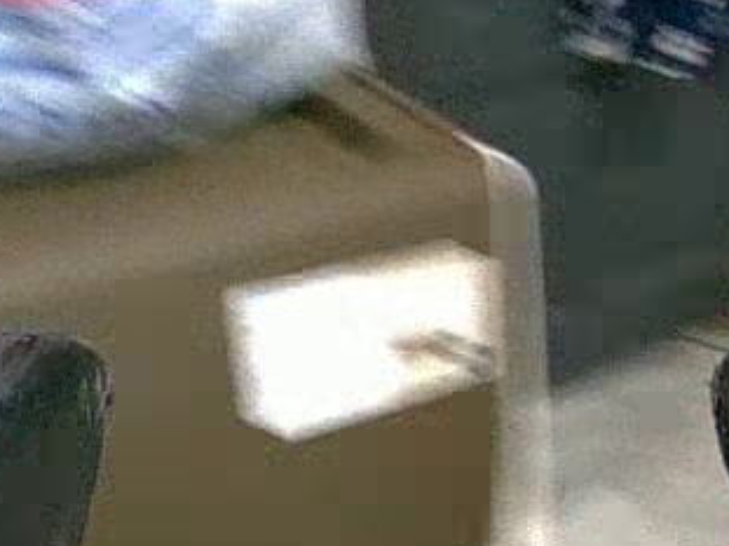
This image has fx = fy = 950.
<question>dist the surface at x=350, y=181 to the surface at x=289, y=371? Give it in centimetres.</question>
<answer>about 7.9 centimetres</answer>
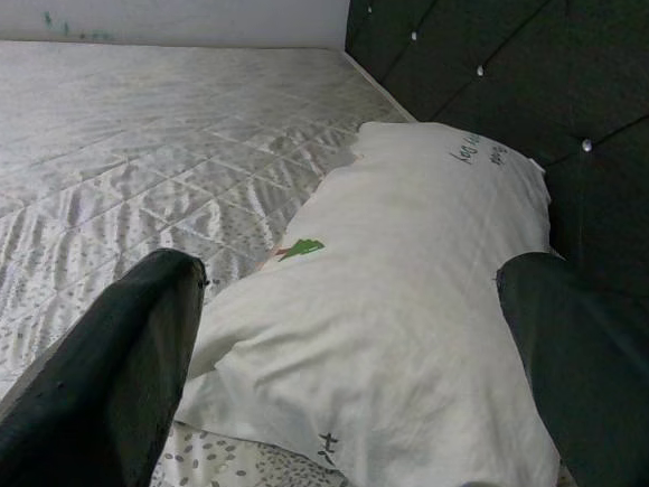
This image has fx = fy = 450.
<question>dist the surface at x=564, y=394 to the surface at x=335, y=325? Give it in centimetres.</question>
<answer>about 31.2 centimetres</answer>
